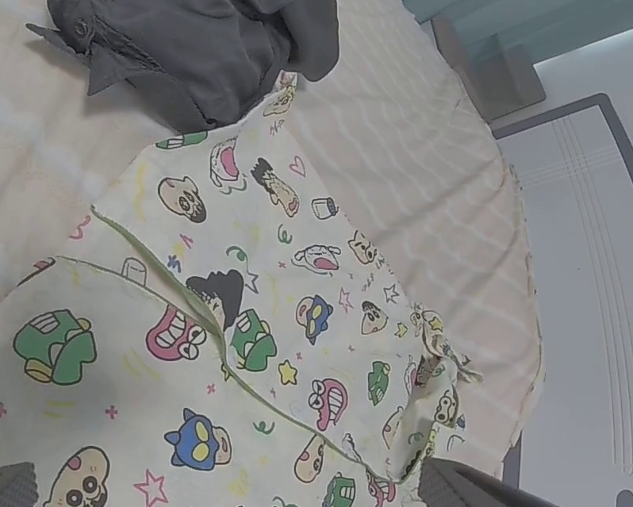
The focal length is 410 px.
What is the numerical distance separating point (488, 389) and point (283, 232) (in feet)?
1.651

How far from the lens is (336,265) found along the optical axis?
0.418 meters

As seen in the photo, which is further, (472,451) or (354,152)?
(472,451)

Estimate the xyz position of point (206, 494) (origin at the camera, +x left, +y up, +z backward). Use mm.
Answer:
(69, -164, -244)

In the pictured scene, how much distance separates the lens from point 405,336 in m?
0.494

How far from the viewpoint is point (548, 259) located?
108.9 cm

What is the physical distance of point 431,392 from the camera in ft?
1.592

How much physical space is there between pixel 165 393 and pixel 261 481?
11.3cm

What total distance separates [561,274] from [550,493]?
0.544 m

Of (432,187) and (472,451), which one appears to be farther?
(432,187)

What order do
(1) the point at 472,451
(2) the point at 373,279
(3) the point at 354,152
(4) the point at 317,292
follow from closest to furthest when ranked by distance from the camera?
1. (4) the point at 317,292
2. (2) the point at 373,279
3. (3) the point at 354,152
4. (1) the point at 472,451

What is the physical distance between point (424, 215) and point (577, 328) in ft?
1.976

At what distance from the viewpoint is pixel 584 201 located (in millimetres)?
1106

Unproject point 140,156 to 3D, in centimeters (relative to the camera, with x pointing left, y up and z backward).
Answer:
(11.3, 6.5, -24.7)

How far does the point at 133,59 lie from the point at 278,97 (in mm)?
149

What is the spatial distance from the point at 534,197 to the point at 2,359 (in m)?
1.356

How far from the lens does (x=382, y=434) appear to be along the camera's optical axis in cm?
41.5

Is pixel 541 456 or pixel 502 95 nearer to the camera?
pixel 541 456

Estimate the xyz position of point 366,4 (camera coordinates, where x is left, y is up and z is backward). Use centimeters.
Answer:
(-12.3, 51.7, -79.7)

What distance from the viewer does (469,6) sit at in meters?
1.407

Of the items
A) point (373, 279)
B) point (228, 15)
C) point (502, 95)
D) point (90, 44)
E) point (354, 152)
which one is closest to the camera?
point (90, 44)

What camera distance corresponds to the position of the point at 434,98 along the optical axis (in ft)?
3.071

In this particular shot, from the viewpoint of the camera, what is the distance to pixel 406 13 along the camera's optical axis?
104.7cm
